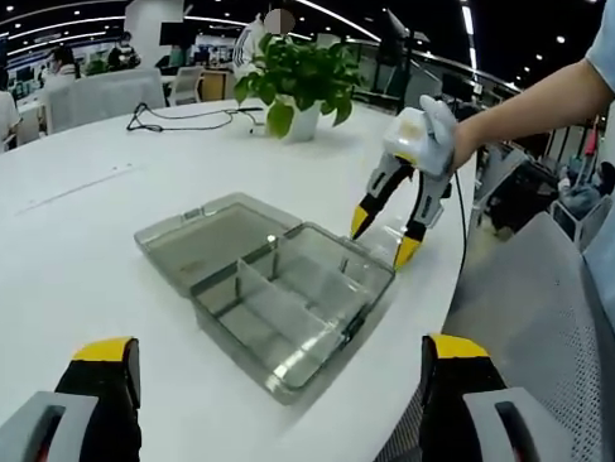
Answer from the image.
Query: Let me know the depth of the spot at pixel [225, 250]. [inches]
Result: 10.4 inches.
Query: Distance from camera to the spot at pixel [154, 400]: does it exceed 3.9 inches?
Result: Yes.
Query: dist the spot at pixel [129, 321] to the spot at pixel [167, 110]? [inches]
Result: 38.8 inches.
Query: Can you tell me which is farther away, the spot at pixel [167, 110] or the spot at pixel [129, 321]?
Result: The spot at pixel [167, 110].
